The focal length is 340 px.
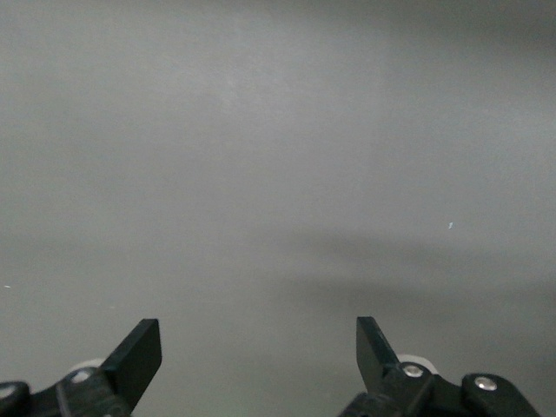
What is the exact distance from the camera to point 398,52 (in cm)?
45.2

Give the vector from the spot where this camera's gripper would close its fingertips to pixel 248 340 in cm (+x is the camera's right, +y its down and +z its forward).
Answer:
(-4.2, 14.6, 38.4)

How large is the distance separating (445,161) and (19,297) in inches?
28.23

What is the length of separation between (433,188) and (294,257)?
225 mm

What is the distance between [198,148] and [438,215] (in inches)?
14.32

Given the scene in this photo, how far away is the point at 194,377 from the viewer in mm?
569

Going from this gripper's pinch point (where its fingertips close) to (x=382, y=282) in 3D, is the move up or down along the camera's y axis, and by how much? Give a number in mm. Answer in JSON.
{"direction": "down", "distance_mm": 45}

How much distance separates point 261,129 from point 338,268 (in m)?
0.236

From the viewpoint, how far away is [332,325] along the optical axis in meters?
0.532

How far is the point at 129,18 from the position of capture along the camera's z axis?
0.472 meters

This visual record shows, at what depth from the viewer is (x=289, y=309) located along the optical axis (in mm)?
533

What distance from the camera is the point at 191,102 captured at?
48.6 centimetres

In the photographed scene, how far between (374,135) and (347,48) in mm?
123

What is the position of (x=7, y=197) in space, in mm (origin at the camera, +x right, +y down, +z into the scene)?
(-439, -23, 536)

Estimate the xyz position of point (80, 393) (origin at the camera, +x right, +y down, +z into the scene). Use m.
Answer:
(-0.058, 0.053, 0.097)

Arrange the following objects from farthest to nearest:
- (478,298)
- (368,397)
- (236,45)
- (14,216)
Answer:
(14,216)
(478,298)
(236,45)
(368,397)

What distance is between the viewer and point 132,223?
1.730 feet

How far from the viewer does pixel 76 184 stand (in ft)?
1.716

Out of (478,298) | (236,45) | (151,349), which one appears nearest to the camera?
(151,349)

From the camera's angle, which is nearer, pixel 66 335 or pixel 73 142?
pixel 73 142

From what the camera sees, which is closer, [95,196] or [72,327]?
[95,196]

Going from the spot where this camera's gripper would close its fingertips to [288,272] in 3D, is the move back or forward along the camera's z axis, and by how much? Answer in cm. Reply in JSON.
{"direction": "forward", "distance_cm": 35.7}

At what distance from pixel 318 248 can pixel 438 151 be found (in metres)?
0.220

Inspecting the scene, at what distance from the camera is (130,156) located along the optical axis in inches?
19.99

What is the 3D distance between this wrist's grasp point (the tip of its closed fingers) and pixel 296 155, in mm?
356

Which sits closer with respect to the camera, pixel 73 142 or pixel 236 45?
pixel 236 45

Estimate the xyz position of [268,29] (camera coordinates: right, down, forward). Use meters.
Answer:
(-0.016, -0.251, 0.459)
